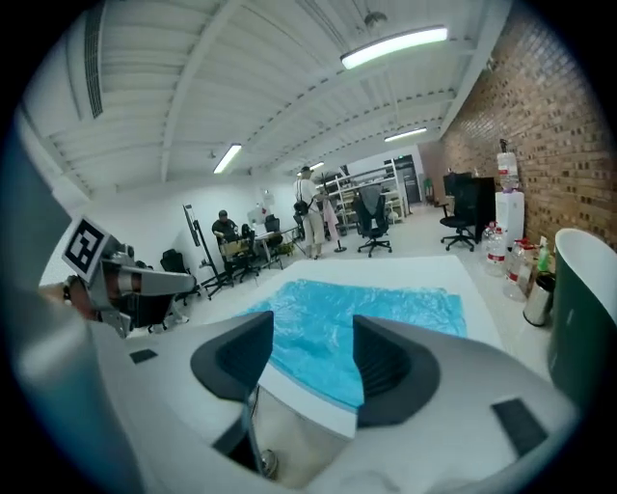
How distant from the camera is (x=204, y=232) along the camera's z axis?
319.2 cm

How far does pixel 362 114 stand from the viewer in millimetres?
2401

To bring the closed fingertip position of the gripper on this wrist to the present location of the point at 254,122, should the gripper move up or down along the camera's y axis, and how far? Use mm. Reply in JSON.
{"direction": "up", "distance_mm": 2240}

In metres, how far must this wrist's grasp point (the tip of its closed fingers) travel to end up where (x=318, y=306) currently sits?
0.343

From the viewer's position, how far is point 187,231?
2878 millimetres

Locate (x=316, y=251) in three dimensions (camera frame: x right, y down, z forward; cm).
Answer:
(13.8, 12.3, 297.8)

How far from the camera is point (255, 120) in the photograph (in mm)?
1994

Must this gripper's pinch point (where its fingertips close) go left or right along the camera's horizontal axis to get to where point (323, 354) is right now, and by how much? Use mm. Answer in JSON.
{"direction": "right", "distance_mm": 36}

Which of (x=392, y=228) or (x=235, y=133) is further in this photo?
(x=392, y=228)

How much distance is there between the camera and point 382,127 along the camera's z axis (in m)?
3.079

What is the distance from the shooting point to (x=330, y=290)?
0.474 meters

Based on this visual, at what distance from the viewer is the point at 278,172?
4.925 meters

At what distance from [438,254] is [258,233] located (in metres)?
3.524

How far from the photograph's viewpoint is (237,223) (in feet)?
12.683

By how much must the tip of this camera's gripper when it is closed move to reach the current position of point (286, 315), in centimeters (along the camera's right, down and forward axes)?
(-6.4, 16.3, 31.1)

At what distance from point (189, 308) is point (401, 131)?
21.873ft

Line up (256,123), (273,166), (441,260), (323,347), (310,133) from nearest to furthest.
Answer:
(323,347)
(441,260)
(256,123)
(310,133)
(273,166)

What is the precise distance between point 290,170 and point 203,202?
341.9cm

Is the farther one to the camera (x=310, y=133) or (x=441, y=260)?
(x=310, y=133)

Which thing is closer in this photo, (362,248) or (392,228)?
(362,248)

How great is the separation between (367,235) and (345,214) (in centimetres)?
280.1

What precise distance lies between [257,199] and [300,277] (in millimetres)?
4304

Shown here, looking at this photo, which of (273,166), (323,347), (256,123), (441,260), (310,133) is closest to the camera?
(323,347)

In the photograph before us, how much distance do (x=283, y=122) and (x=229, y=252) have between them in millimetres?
2627

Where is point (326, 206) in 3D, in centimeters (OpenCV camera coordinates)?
(33.5, -78.8, 291.7)

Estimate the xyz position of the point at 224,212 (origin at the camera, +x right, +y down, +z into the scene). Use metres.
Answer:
(-1.917, -0.729, 2.940)

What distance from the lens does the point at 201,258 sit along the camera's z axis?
3090mm
